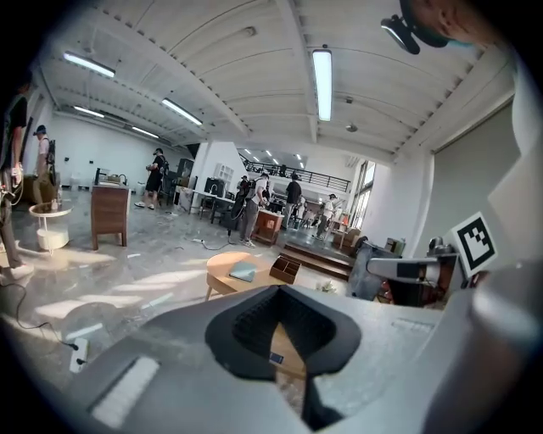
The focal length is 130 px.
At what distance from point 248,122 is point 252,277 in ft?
11.65

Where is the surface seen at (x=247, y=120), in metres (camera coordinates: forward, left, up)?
(2.677, 0.712, 2.509)

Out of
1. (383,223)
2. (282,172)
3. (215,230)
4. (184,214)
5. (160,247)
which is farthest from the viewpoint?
(282,172)

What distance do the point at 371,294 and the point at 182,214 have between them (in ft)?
15.54

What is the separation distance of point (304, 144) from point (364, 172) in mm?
3103

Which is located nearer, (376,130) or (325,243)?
(376,130)

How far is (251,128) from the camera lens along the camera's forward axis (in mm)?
3017

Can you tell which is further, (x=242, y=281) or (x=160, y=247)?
(x=160, y=247)

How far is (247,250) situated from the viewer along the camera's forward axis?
2301 millimetres

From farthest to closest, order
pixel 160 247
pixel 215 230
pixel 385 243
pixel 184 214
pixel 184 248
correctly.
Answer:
pixel 184 214
pixel 215 230
pixel 385 243
pixel 184 248
pixel 160 247

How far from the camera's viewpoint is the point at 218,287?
706 mm

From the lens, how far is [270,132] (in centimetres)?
301.5

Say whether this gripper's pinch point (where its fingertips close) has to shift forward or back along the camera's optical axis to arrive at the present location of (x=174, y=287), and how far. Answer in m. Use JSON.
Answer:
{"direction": "forward", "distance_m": 0.806}

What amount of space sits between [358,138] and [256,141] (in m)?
2.53

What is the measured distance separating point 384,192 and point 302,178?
10.575ft

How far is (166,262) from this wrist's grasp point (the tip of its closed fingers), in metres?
1.74

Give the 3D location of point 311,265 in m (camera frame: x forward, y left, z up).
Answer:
(2.275, -0.673, -0.844)

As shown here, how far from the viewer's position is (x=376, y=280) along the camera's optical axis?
56.38 inches

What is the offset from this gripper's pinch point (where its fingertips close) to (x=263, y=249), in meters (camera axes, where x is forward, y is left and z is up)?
(2.440, 0.259, -0.534)

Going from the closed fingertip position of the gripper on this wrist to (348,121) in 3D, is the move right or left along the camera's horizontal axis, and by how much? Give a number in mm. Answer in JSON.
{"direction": "right", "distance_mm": 1319}

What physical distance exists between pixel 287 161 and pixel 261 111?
2767 millimetres

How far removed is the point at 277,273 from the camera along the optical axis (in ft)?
2.88

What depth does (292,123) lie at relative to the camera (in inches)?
95.36

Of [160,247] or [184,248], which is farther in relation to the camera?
[184,248]

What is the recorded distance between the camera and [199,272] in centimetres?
128.0

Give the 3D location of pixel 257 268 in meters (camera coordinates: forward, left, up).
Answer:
(0.951, 0.142, -0.369)

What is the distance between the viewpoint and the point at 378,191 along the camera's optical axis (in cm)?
281.3
